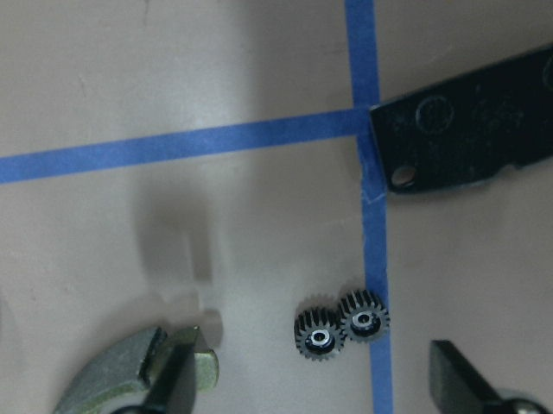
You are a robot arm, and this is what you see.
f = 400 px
How much is the width of the gear located at (361, 310), in cm? A rough figure will do. Say it as you would aloud.
Two centimetres.
